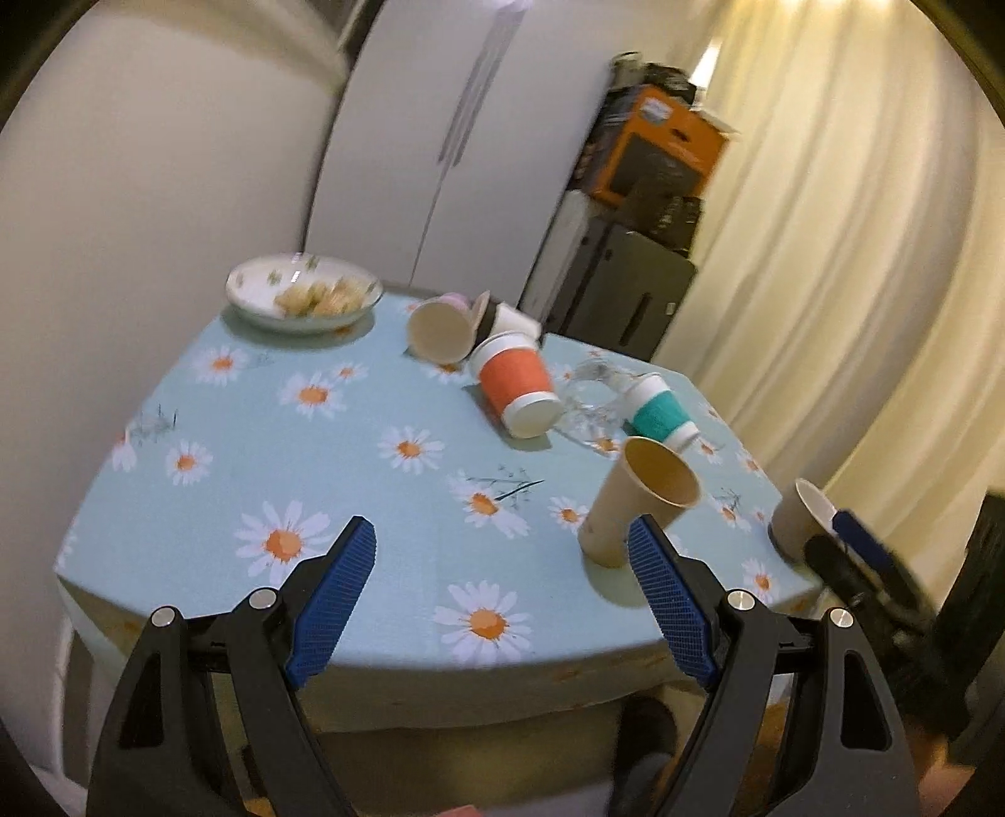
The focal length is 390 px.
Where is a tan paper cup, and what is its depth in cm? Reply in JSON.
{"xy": [441, 333], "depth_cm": 41.6}
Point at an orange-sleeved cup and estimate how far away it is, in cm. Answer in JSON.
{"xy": [507, 364], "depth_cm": 37.3}
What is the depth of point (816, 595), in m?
0.363
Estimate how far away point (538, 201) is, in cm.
147.4
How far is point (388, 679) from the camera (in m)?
0.176
